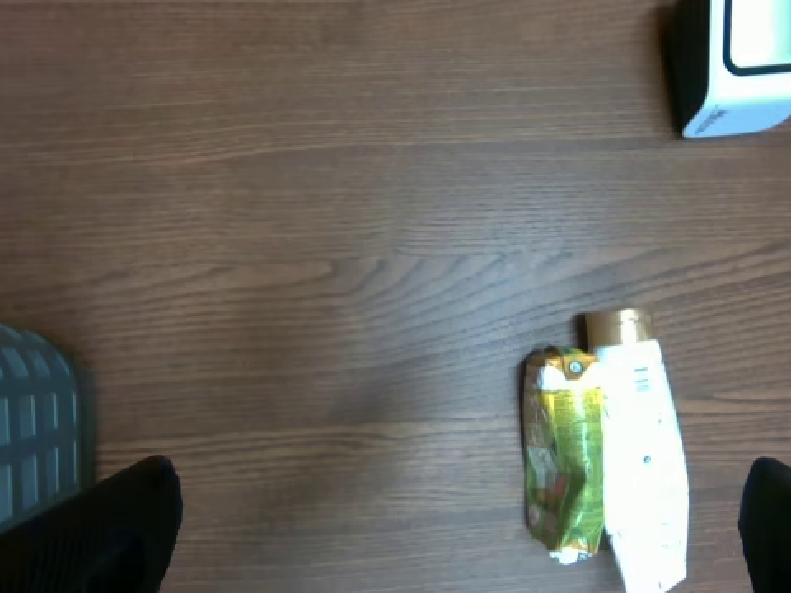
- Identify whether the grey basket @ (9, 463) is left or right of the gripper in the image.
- Left.
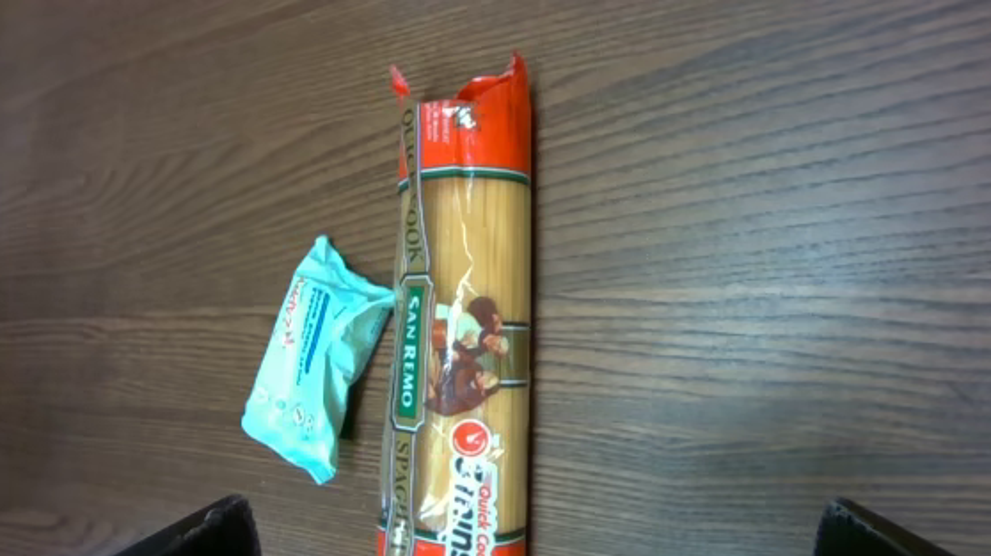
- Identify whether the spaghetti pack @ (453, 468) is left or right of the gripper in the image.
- Left.
